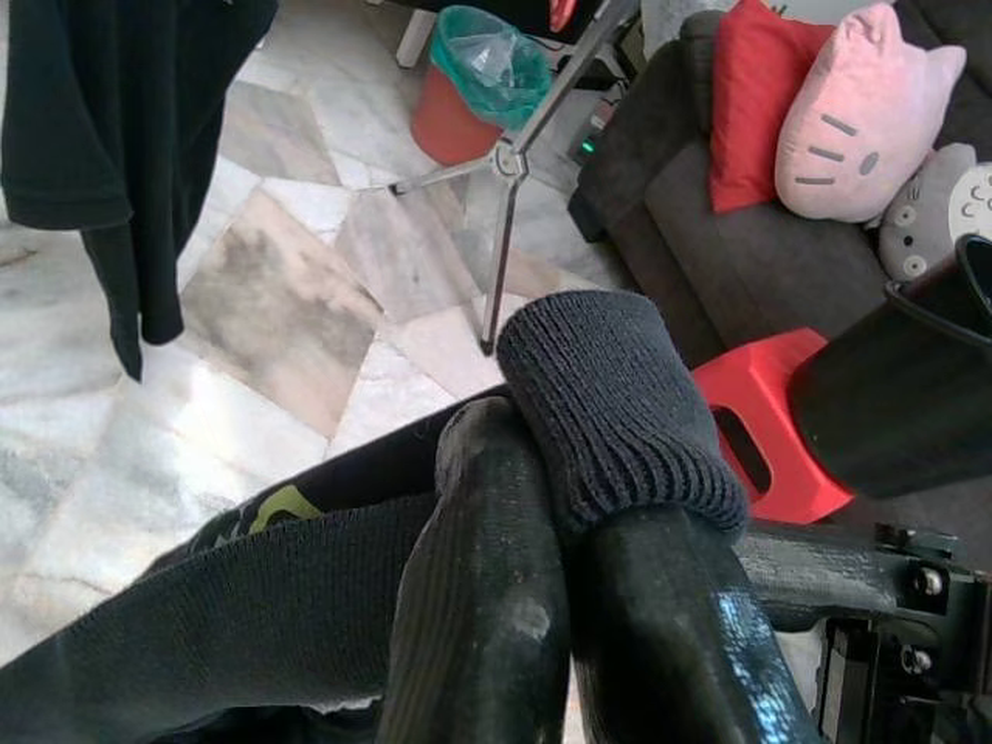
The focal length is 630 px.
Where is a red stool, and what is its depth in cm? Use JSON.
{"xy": [775, 436], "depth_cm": 93.0}
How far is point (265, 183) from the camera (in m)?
1.182
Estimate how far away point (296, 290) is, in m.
1.109
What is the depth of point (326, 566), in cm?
11.0
